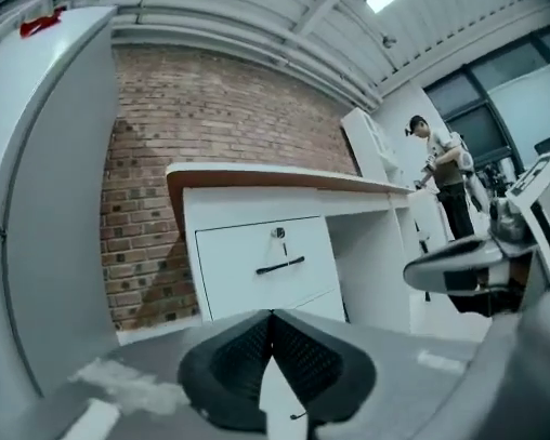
Depth-wise, of the surface at (131, 196) and the surface at (292, 192), the nearer is the surface at (292, 192).
Measured from the camera, the surface at (195, 158) is 826 millimeters away.
The 3D distance between the surface at (383, 197) and the surface at (378, 176) comes to 1047 millimeters.
The surface at (383, 197) has a depth from the camera of 678 millimeters.
